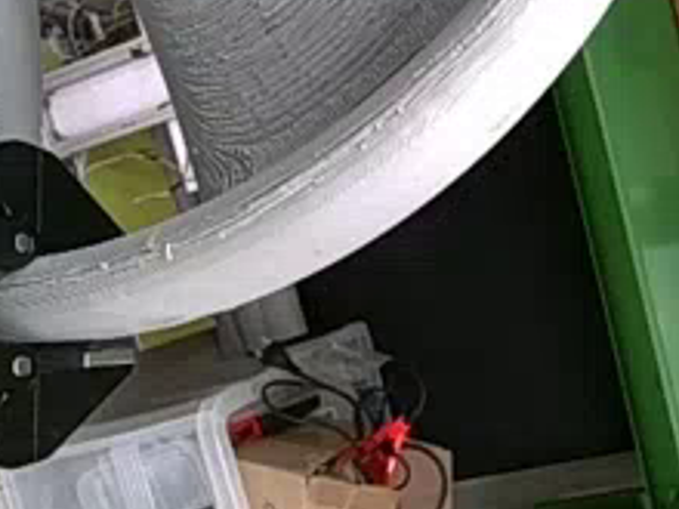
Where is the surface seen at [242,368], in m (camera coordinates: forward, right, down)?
(0.876, -0.125, 0.150)

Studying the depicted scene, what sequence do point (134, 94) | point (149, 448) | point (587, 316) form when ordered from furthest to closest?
point (587, 316) → point (134, 94) → point (149, 448)

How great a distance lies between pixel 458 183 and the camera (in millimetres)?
1233

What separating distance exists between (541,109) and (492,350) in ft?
1.464

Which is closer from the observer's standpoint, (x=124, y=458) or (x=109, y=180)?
(x=124, y=458)

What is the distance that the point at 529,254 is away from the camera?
1196 mm

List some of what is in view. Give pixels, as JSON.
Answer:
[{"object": "gray wheel", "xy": [300, 220]}]

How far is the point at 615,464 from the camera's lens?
124.0cm

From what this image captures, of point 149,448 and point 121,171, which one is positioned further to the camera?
point 121,171

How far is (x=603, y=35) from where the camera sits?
0.431 meters

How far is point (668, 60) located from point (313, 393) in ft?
1.909

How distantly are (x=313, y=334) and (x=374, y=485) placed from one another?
64.0 centimetres

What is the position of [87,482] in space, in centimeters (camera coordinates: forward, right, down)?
(77.8, -28.9, 26.5)

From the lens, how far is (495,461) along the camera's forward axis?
123.5 cm

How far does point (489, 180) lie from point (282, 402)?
618 millimetres

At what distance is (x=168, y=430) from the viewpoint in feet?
2.361

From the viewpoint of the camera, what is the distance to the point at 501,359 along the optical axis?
3.997ft

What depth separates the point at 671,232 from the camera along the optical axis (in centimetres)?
42.2
